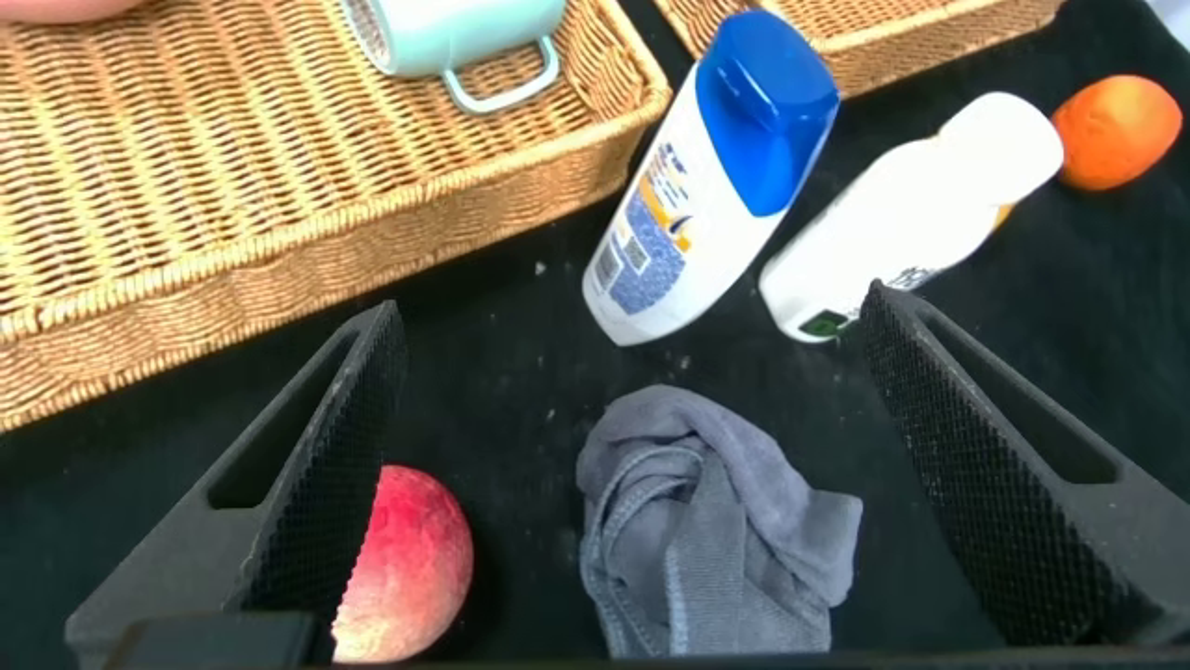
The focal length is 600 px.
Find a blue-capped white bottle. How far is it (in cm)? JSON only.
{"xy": [716, 183], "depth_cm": 19.7}
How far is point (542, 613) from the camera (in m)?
0.25
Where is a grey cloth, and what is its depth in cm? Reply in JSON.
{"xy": [716, 542], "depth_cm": 21.9}
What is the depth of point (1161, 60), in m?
0.57
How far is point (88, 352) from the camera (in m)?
0.21
